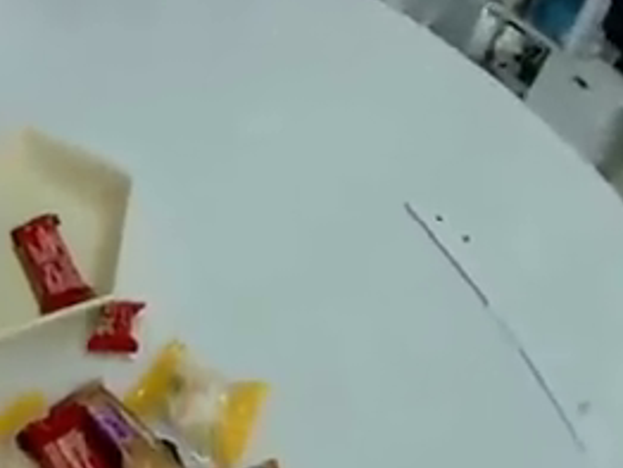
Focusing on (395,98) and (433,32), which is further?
(433,32)

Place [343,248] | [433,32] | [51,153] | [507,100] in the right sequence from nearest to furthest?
[51,153] → [343,248] → [507,100] → [433,32]

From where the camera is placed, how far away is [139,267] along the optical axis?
0.34m

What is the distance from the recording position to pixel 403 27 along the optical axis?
103.9cm

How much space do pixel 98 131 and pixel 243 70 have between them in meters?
0.24

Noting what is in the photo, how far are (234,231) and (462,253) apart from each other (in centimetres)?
22.8

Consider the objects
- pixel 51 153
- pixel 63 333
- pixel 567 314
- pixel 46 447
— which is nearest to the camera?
pixel 46 447

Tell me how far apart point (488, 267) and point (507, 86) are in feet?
9.33

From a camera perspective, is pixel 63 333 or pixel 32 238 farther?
pixel 32 238

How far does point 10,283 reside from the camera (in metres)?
0.28

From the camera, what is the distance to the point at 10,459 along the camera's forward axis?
0.648ft

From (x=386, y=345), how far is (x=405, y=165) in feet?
0.86

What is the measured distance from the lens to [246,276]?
14.21 inches

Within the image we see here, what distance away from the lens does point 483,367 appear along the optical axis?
38.2cm

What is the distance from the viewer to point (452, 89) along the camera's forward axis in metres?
0.83

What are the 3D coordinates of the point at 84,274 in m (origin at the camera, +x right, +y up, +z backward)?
(-0.150, -0.024, -0.307)

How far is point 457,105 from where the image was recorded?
77.9 centimetres

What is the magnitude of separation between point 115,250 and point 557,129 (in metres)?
2.27

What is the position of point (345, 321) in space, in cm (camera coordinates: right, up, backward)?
(2.6, -6.3, -36.2)

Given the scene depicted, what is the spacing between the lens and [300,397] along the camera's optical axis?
303 mm

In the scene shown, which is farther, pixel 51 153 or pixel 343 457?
pixel 51 153

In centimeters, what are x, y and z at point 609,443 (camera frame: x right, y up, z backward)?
(29.2, -16.7, -38.0)

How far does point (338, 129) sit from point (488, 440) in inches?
14.54
